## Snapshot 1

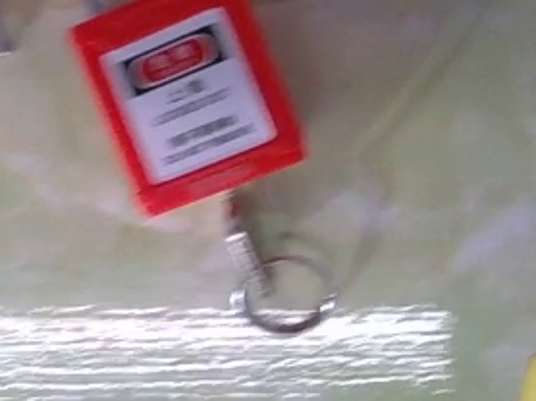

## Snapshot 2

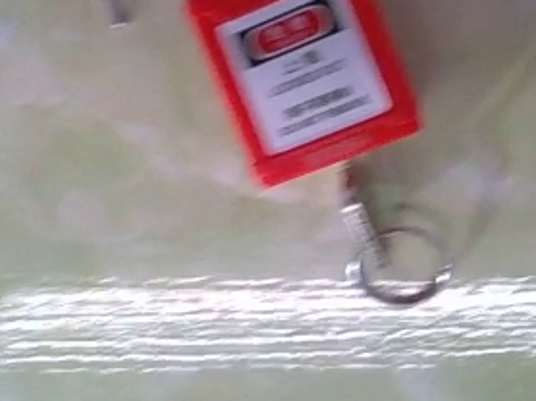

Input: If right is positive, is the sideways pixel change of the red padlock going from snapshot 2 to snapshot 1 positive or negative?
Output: negative
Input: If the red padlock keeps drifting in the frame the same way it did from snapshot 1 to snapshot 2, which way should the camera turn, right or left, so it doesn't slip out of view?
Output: right
